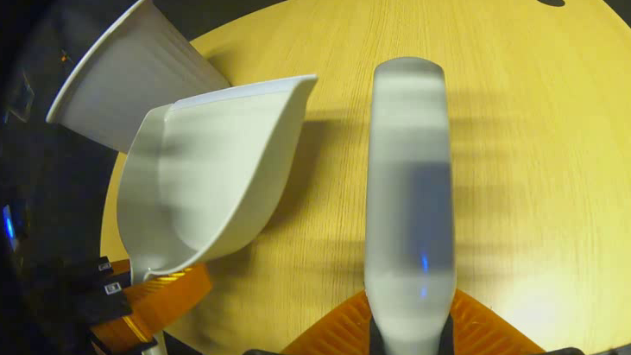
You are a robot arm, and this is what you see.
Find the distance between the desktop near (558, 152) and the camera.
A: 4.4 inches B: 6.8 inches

B

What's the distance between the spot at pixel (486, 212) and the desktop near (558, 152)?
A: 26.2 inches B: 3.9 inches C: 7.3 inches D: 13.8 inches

B

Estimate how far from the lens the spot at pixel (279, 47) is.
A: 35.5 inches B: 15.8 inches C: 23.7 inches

B

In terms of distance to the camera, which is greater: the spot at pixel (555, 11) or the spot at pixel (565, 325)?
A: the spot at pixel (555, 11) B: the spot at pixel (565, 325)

A

